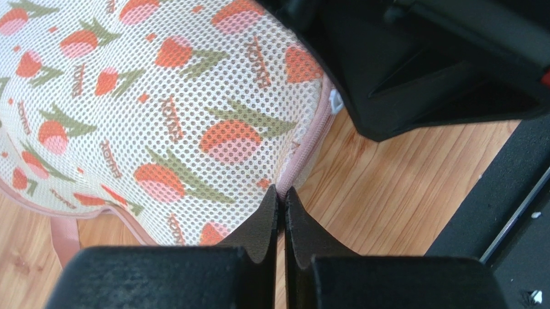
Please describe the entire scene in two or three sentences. A white mesh fabric item with a pattern of orange-pink fruit and green leaves, edged in pink trim, lies over a light wood-grain surface. Black gripper parts occupy the lower and upper right portions of the view. Another black object with a metallic strip is visible at the right edge.
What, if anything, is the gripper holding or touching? The pink edge of the patterned mesh fabric
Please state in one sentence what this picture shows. The picture shows a close view of black gripper parts at the pink edge of a white, fruit-patterned mesh fabric item above a wood-grain surface.
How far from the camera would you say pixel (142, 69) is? 0.161 m
